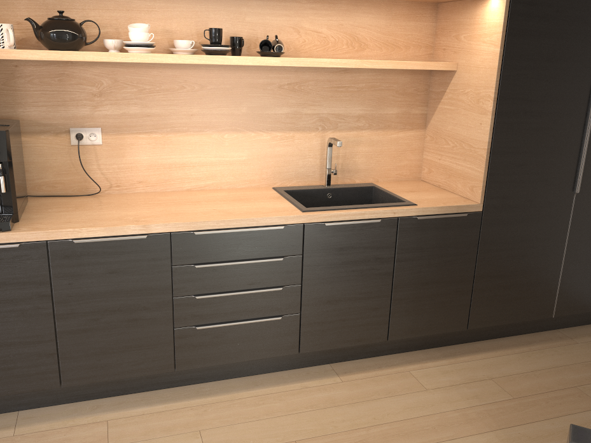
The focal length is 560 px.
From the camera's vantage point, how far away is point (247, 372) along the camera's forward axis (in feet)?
9.34

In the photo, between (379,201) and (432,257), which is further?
(379,201)

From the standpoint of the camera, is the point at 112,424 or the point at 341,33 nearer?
the point at 112,424

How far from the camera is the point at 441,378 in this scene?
290cm

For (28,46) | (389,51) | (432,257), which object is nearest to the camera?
(28,46)

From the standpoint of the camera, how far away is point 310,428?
247 centimetres

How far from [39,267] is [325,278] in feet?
4.25

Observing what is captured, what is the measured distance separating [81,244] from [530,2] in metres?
2.36

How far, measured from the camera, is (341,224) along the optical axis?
2.72 metres

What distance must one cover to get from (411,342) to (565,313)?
1012mm

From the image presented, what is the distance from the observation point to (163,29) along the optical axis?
9.11ft

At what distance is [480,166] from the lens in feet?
9.64

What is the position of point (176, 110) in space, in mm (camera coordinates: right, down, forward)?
(-613, -571, 2905)

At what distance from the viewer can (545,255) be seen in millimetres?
3209

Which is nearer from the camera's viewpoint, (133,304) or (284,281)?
(133,304)

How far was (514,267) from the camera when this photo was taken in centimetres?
316

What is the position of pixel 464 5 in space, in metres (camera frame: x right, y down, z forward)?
(0.89, -1.14, 2.98)

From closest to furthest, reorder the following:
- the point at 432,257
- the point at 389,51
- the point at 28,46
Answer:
the point at 28,46 < the point at 432,257 < the point at 389,51

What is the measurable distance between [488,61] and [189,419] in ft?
7.32

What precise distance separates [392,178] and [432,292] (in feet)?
2.53

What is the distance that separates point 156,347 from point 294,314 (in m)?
0.67

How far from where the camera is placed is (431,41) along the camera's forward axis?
3.26m

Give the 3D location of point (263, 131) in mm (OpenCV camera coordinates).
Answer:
(-178, -494, 3085)
